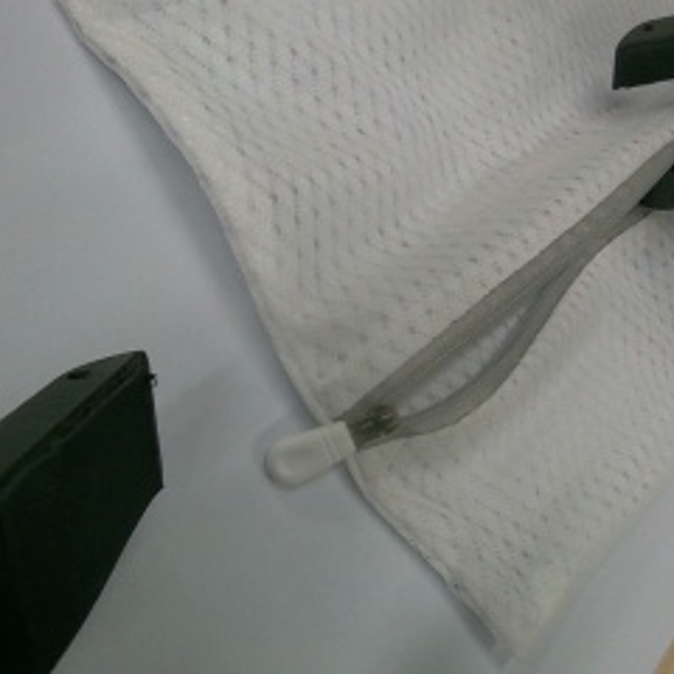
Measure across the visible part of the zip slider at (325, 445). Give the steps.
True size ≈ 3.5 cm
Opposite edges: (268, 474), (394, 411)
Size in pixels = √((394 − 268)² + (474 − 411)²) = 141 px
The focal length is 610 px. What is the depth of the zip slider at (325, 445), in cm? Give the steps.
Distance = focal length × true size / size in pixels = 610 × 3.5 / 141 = 15.1 cm
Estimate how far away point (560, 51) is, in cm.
22.8
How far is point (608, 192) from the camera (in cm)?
19.5
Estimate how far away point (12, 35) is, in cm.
13.6
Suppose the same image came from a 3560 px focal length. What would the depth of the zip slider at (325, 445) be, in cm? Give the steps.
Distance = focal length × true size / size in pixels = 3560 × 3.5 / 141 = 88.4 cm
